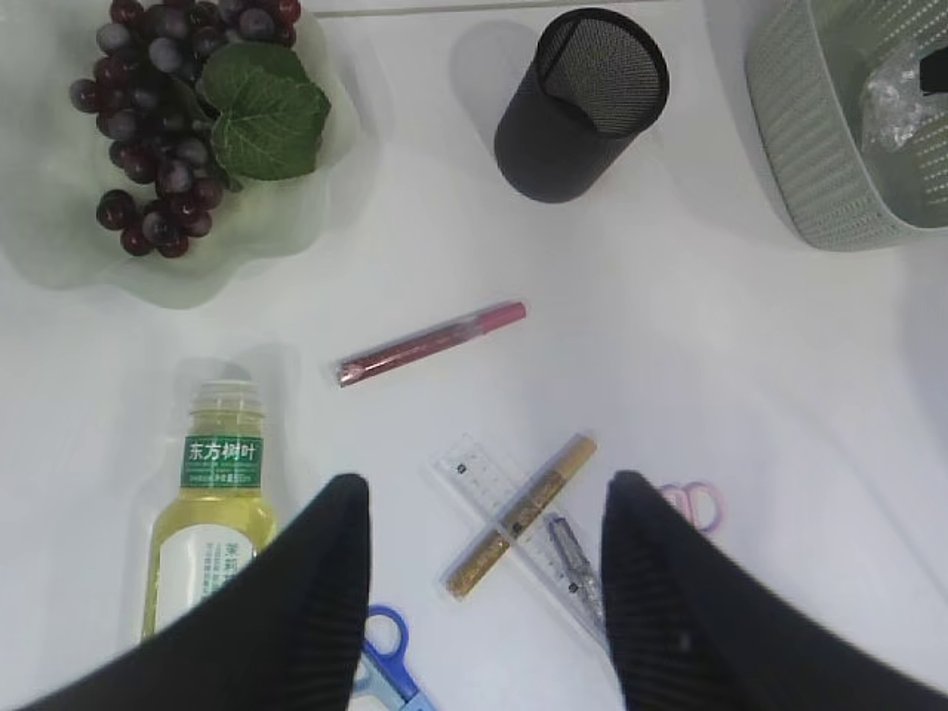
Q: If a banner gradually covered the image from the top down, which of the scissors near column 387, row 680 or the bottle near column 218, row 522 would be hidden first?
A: the bottle
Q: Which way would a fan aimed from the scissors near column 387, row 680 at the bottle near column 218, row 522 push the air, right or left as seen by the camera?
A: left
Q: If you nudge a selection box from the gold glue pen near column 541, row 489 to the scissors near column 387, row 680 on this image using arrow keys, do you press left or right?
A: left
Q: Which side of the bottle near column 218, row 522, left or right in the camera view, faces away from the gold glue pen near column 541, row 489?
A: left
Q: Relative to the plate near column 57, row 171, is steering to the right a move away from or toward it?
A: away from
